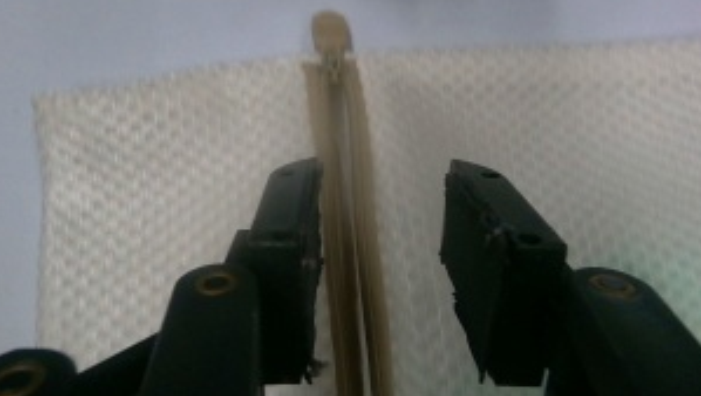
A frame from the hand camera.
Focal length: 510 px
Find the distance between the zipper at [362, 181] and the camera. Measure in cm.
I'd say 14.4cm.
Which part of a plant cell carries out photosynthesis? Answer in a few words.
The chloroplast
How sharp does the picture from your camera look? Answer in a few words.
Somewhat blurry and soft
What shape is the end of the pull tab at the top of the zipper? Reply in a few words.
Rounded
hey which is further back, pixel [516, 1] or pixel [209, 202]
Pixel [516, 1] is further.
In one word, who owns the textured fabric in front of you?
Unknown
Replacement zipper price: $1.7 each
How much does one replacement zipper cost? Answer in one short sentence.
One replacement zipper costs $1.7.
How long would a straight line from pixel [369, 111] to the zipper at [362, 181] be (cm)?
Best guess: 2.1cm.
